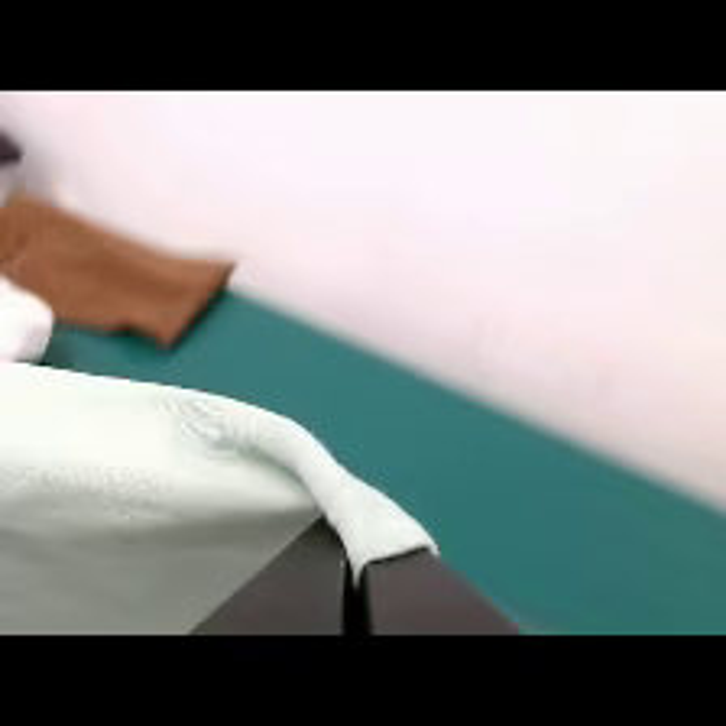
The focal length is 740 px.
How far from the camera would you say point column 312, row 588 is (centimeters)? Number only.

12.1

Give me the depth of point column 309, row 581. [centimeters] Number only.

12.3

i need the depth for point column 328, row 552
[centimeters] Number only.

13.6

